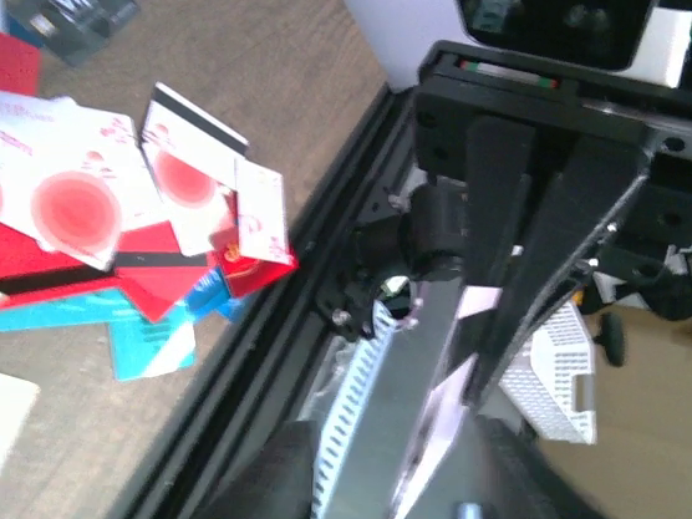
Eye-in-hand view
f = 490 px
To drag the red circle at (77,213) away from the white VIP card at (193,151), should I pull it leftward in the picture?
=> yes
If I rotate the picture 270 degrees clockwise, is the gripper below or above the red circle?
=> above
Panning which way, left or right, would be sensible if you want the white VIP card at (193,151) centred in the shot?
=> left
